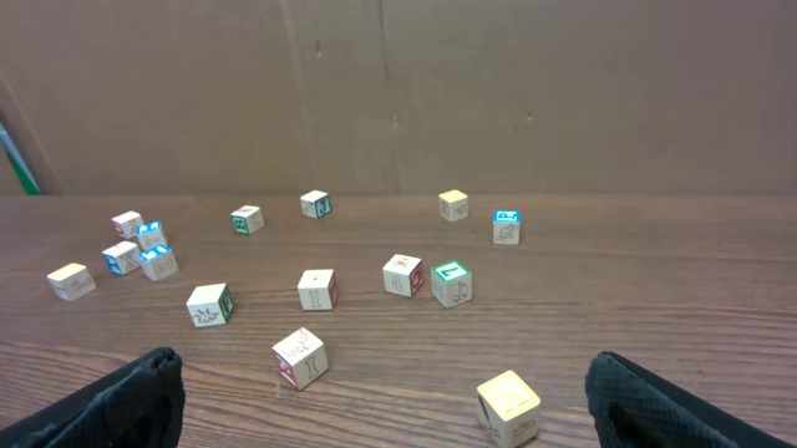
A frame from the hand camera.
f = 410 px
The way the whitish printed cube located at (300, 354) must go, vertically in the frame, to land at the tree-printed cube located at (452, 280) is up.
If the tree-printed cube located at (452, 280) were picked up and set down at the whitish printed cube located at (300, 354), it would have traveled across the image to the left.
